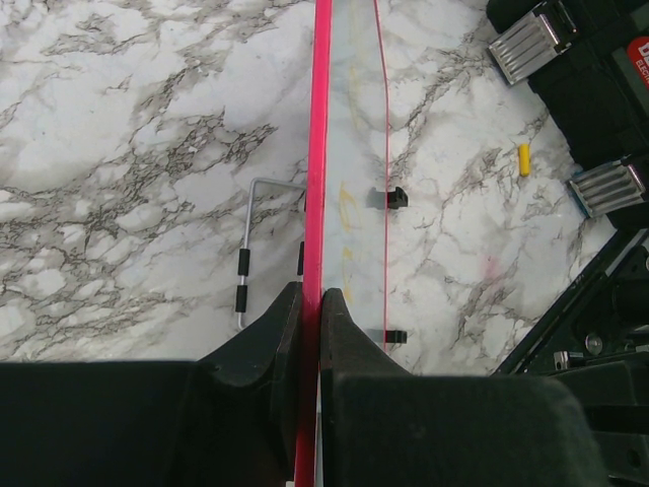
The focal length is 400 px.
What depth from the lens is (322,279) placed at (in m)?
0.132

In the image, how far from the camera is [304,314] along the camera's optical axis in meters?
0.112

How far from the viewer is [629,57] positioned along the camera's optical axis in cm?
45.0

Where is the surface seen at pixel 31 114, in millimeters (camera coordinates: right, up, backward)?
(-260, 118, -346)

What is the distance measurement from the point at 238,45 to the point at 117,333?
12.41 inches

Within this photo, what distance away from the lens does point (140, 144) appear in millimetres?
373

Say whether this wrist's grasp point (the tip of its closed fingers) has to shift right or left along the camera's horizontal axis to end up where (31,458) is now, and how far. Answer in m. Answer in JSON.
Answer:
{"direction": "left", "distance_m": 0.016}

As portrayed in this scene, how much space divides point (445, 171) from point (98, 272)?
0.395 meters

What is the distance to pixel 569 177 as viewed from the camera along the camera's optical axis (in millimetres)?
570

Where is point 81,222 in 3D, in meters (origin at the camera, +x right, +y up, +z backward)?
(-0.216, 0.023, -0.347)

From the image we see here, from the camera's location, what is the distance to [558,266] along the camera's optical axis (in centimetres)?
53.7

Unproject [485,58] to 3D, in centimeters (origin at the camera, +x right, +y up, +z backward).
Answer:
(22.0, 26.4, -54.8)

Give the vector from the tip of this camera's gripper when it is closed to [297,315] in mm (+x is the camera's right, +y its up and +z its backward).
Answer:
(-2, 0, 37)

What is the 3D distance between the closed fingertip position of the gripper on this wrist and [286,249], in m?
0.261

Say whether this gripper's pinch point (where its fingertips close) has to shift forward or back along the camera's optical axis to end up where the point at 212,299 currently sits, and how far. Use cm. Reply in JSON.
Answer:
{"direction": "forward", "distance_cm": 22.6}

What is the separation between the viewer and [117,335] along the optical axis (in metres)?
0.343

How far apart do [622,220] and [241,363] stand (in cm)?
66.9

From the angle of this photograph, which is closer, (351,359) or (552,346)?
(351,359)

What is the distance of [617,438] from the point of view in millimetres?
200

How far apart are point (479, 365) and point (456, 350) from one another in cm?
3.6

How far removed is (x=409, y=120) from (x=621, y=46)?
9.73 inches

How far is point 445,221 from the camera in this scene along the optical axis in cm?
48.2

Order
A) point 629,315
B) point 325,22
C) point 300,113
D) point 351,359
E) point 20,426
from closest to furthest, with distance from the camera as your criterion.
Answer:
point 20,426
point 351,359
point 325,22
point 300,113
point 629,315

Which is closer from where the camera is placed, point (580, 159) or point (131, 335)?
point (131, 335)

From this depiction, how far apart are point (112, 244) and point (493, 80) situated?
518 mm

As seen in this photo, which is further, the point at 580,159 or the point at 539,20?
the point at 580,159

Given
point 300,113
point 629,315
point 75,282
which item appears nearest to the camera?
point 75,282
